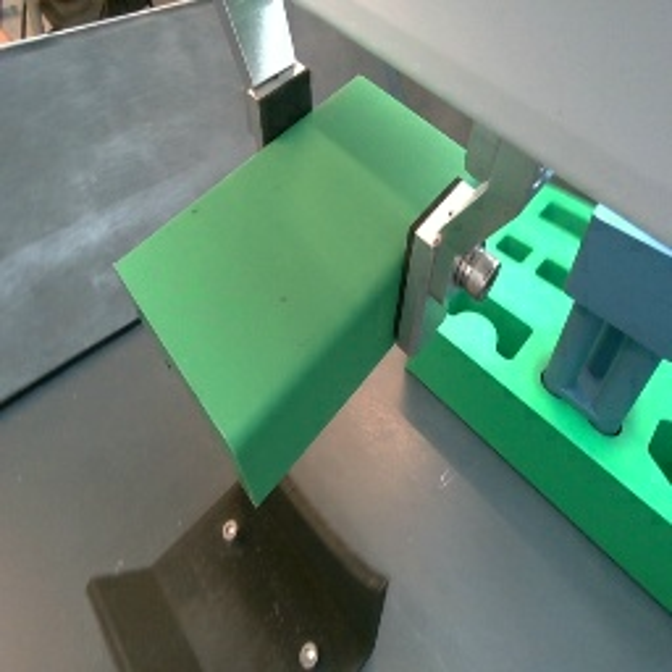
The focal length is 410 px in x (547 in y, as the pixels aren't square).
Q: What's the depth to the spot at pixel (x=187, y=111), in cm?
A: 42.4 centimeters.
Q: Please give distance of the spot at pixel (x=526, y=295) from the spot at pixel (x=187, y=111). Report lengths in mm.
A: 355 millimeters.
